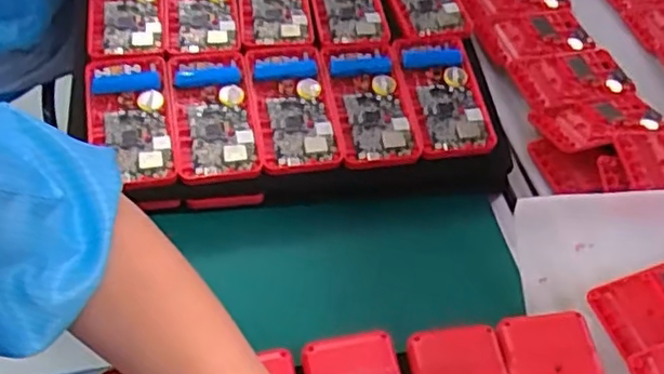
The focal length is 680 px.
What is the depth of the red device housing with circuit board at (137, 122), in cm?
51.9
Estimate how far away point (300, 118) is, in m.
0.532
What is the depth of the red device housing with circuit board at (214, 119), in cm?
52.8
